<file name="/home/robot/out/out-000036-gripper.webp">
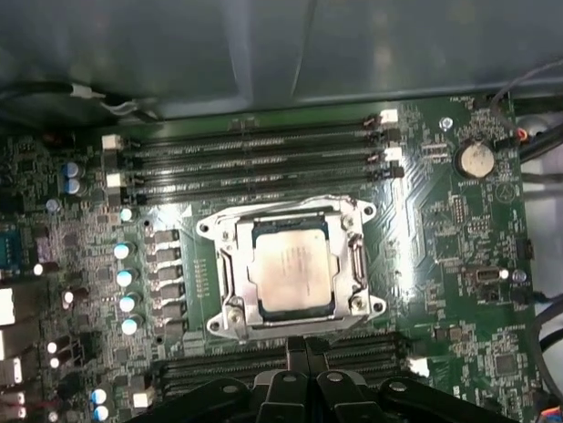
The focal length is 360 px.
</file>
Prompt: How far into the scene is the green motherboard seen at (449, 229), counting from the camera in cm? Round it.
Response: The depth at the green motherboard seen at (449, 229) is 21 centimeters.

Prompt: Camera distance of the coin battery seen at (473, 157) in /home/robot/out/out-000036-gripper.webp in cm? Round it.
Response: The estimated depth of the coin battery seen at (473, 157) in /home/robot/out/out-000036-gripper.webp from the camera is 21 centimeters.

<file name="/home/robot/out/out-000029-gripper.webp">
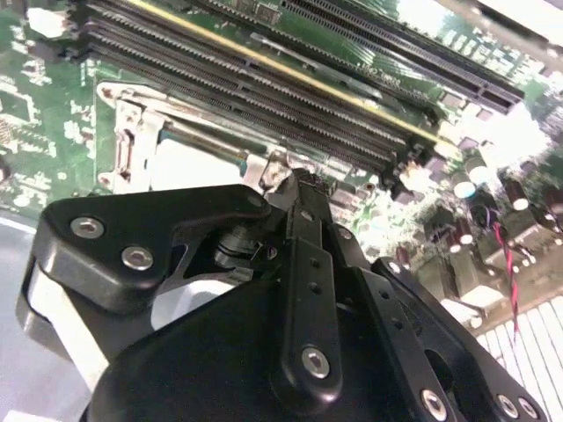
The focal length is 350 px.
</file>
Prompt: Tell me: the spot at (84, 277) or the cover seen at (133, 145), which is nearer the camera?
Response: Weighing the spot at (84, 277) against the cover seen at (133, 145) for camera distance, the nearer is the spot at (84, 277).

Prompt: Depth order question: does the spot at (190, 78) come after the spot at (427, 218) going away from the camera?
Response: No

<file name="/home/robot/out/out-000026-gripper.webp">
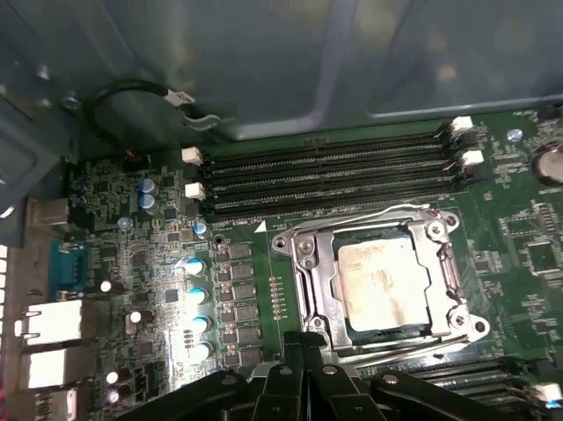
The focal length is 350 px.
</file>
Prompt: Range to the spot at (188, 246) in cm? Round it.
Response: The distance between the lens and the spot at (188, 246) is 19 centimeters.

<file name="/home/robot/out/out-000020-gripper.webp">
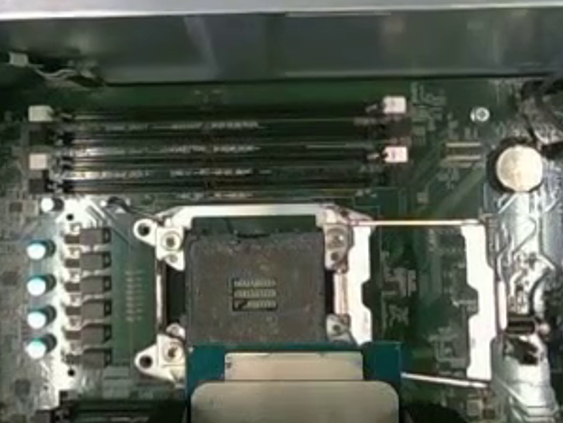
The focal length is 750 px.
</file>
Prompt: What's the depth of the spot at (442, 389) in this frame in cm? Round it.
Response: The depth at the spot at (442, 389) is 33 centimeters.

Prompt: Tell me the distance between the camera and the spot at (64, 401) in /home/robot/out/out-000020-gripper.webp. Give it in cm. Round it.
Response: From where the picture was taken, the spot at (64, 401) in /home/robot/out/out-000020-gripper.webp is about 32 centimeters away.

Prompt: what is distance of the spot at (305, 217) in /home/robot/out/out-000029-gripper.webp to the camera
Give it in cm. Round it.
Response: The spot at (305, 217) in /home/robot/out/out-000029-gripper.webp sits 12 centimeters from the camera.

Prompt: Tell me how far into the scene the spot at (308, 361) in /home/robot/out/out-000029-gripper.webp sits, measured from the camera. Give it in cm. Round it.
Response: Looking through the camera, the spot at (308, 361) in /home/robot/out/out-000029-gripper.webp is about 6 centimeters away.

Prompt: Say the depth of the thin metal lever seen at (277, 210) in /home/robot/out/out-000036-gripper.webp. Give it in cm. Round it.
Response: Relative to the camera, the thin metal lever seen at (277, 210) in /home/robot/out/out-000036-gripper.webp sits at a depth of 20 centimeters.

